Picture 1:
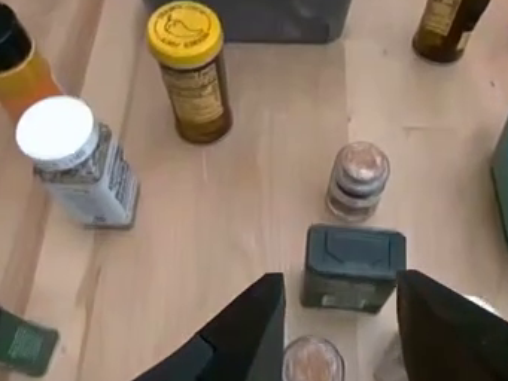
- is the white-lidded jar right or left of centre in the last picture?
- left
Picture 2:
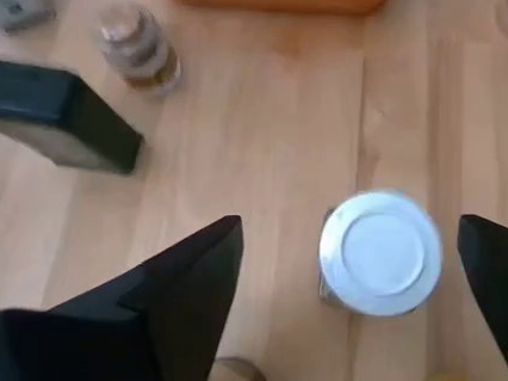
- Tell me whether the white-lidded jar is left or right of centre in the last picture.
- right
